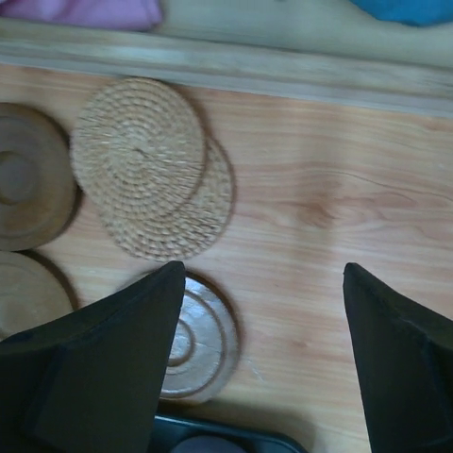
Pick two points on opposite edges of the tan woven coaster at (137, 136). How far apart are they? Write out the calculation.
True size: about 9.9 cm
Edge pixels: (71, 149), (204, 149)
Apparent size = 204 - 71 = 133 px
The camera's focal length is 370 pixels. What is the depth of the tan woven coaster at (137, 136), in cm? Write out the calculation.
Depth = focal length * true size / apparent size = 370 * 9.9 / 133 = 27.5 cm
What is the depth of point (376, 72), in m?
0.202
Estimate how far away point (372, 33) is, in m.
0.244
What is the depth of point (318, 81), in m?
0.207
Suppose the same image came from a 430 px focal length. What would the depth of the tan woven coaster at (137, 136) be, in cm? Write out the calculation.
Depth = focal length * true size / apparent size = 430 * 9.9 / 133 = 32.0 cm
